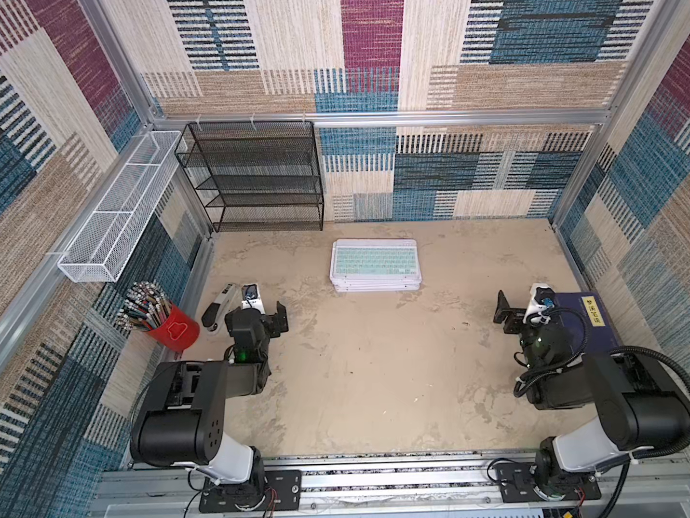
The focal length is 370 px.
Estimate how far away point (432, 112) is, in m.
0.969
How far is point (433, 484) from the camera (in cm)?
77.0
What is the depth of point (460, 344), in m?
0.960
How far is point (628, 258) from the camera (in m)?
0.938
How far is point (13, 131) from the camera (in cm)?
58.8
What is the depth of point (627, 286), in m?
0.946
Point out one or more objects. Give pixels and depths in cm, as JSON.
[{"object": "black wire shelf rack", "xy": [246, 175], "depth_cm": 112.0}, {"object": "bundle of pens", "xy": [146, 306], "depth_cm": 83.3}, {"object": "white wire mesh basket", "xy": [106, 240], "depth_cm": 73.3}, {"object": "red pen holder cup", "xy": [179, 331], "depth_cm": 89.8}]
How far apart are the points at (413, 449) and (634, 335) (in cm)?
62.9
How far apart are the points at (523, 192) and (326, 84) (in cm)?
71.0
